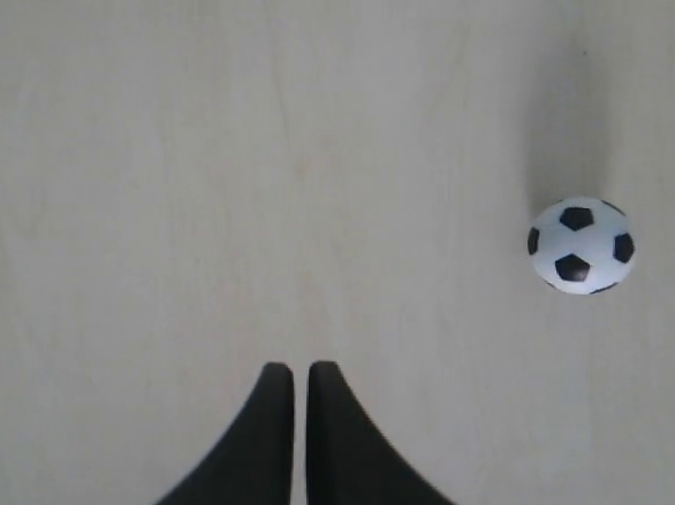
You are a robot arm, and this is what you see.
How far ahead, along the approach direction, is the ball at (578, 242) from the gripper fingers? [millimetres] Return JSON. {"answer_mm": 83}
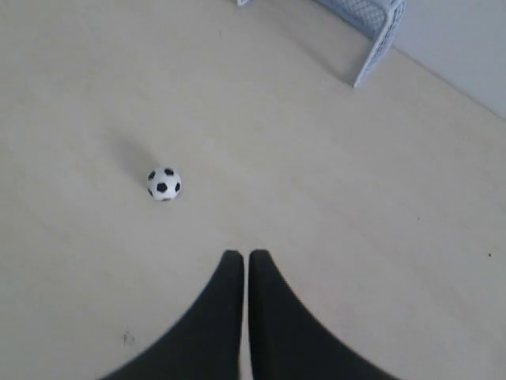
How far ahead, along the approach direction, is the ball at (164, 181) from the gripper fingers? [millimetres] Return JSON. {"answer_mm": 272}
